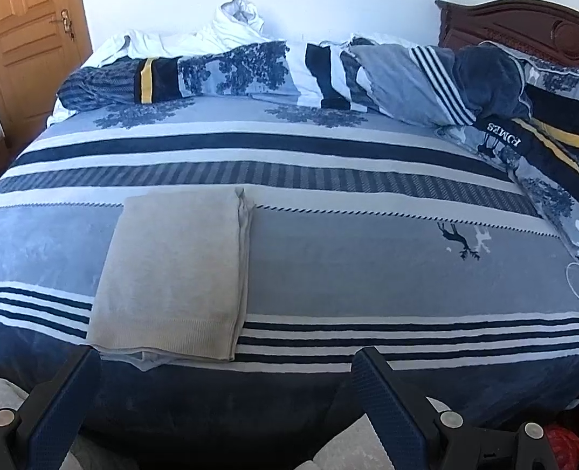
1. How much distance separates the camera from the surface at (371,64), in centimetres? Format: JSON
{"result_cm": 93.7}
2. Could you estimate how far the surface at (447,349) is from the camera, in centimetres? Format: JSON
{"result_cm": 42.8}
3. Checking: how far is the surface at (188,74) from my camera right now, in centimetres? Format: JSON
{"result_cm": 104.6}
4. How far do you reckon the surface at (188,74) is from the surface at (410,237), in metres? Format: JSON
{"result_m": 0.930}
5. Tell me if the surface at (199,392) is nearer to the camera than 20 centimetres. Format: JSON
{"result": false}
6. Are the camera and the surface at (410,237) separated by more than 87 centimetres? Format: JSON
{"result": false}
